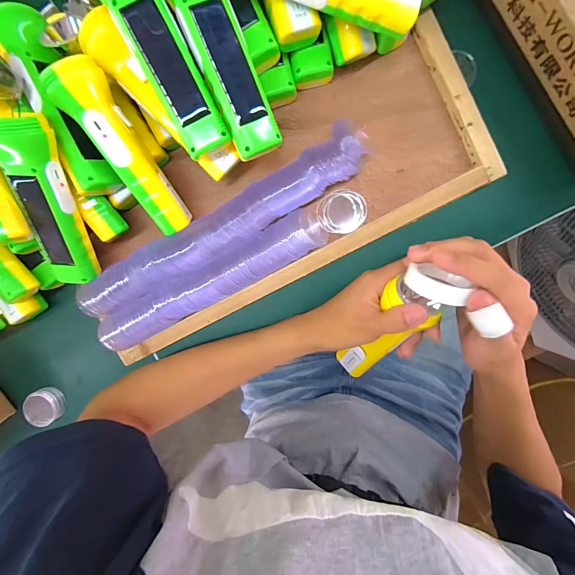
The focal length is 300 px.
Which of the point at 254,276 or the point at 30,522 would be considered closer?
the point at 30,522

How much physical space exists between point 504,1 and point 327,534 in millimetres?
492

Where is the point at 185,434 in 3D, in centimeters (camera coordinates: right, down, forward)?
(-34.7, 50.0, 102.0)

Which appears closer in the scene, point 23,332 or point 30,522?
point 30,522

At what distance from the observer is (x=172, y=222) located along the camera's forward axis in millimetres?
319

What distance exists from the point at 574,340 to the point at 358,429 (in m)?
0.514

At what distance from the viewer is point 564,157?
0.328m

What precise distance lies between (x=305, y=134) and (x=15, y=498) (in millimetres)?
412

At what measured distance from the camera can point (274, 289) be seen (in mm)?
341

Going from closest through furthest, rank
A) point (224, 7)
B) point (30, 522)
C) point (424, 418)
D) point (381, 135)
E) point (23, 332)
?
point (30, 522) < point (224, 7) < point (381, 135) < point (23, 332) < point (424, 418)

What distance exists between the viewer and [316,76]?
0.310 metres

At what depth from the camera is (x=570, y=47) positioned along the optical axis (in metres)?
0.253

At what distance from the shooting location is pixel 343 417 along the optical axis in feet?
1.387

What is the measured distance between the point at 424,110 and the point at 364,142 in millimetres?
71

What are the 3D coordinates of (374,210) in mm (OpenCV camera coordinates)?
(98, -87, 340)

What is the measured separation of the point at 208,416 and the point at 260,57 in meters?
1.098

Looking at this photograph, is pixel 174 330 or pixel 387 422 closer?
pixel 174 330

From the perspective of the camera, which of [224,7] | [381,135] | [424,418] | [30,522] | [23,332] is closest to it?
[30,522]

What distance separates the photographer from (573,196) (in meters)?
0.331

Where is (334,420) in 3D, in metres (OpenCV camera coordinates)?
(0.066, 0.188, 0.421)

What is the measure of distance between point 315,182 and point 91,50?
9.07 inches

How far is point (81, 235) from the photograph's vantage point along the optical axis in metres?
0.312

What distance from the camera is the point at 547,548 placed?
0.253 m
